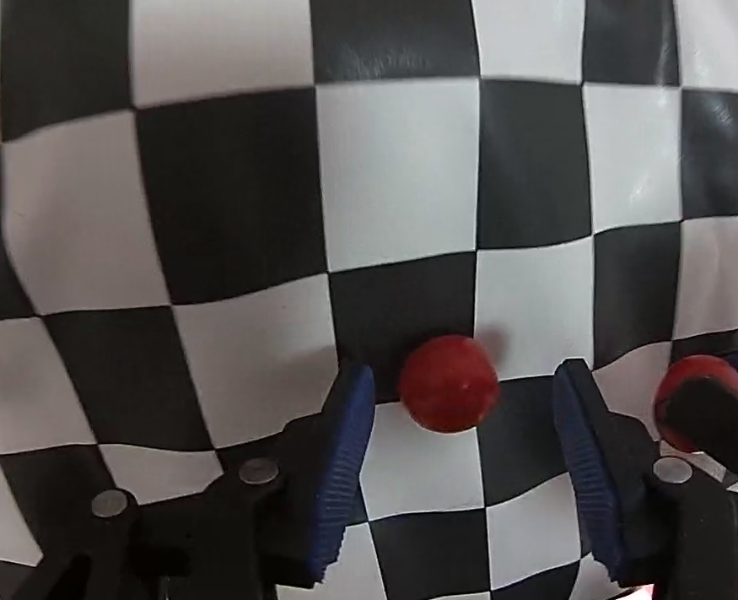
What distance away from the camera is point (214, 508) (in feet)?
0.24

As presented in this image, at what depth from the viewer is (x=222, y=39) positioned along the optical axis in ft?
0.27

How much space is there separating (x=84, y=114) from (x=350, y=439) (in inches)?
3.06

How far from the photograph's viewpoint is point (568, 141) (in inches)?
4.28

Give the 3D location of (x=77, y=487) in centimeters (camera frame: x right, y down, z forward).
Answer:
(-7.5, 4.8, 11.0)

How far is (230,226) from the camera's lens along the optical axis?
9.4cm

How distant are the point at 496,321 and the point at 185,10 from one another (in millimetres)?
95

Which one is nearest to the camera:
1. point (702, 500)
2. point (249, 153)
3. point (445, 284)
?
point (702, 500)

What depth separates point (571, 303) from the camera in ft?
0.40

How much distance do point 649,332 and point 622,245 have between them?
0.101 ft

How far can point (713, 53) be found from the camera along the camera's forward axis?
10.9cm

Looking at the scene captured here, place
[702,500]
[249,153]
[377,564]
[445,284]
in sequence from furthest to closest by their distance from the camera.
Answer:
[377,564] > [445,284] > [249,153] > [702,500]

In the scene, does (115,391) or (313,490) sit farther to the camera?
(115,391)

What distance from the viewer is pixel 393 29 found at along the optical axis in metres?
0.09

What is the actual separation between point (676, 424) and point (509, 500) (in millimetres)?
55

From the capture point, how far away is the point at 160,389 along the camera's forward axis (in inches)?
4.08

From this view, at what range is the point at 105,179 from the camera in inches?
3.32

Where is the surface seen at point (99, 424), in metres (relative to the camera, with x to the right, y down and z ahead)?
(-0.062, 0.029, 0.104)

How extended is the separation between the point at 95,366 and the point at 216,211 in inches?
1.70

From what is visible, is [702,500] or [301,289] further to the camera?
[301,289]

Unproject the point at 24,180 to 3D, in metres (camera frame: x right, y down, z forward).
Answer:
(-0.066, -0.019, 0.079)

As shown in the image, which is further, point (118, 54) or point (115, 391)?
point (115, 391)

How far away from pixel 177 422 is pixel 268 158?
6.0cm
